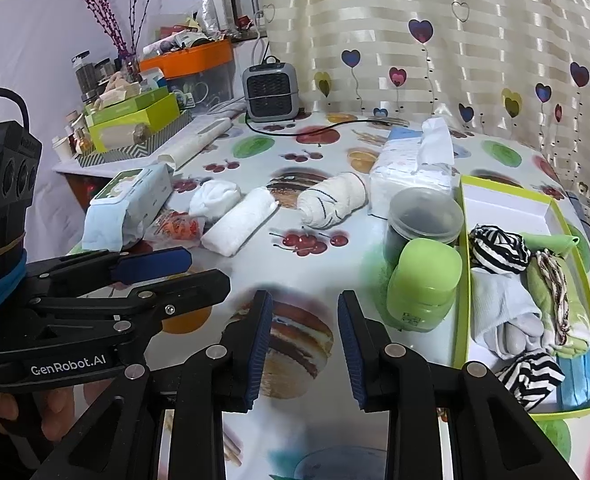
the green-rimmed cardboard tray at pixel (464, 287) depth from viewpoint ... 19.6 cm
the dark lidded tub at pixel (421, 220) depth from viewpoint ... 21.0 cm
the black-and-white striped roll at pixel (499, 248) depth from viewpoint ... 19.0 cm
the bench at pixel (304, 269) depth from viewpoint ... 26.7 cm
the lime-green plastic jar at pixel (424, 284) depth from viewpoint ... 16.6 cm
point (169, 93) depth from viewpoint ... 64.4 cm
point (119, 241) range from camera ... 28.1 cm
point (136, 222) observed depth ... 30.9 cm
